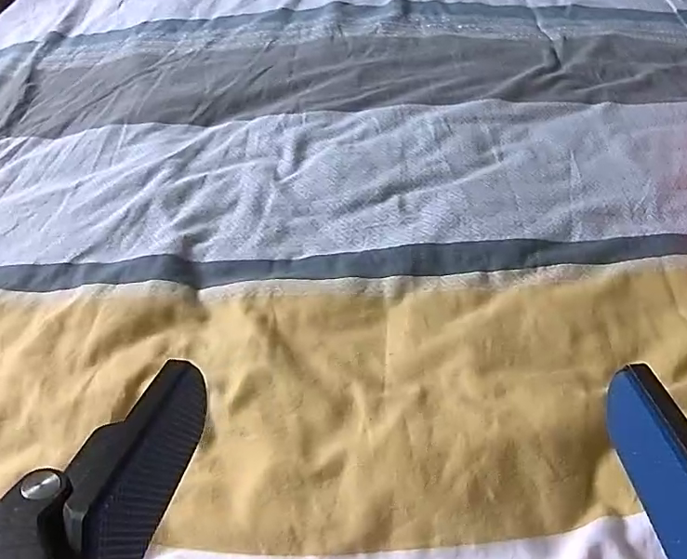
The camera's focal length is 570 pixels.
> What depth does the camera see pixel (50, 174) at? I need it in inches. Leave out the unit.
18.8
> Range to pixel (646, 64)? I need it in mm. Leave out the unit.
530
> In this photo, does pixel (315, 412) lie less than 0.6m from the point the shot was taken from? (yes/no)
yes
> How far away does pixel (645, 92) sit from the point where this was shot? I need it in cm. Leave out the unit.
49.2
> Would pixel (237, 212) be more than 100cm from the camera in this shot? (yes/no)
no
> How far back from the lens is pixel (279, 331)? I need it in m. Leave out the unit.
0.346
